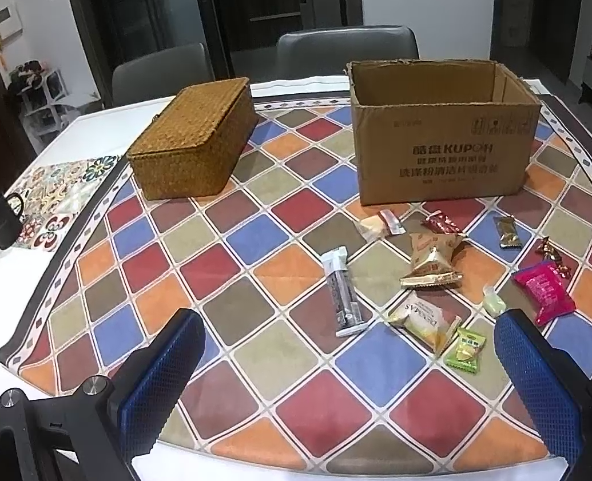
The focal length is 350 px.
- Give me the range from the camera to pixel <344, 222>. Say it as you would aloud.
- Forty-five centimetres
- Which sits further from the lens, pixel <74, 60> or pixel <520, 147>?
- Pixel <74, 60>
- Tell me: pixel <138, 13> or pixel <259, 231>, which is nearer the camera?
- Pixel <259, 231>
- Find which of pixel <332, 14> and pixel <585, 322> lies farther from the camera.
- Pixel <332, 14>
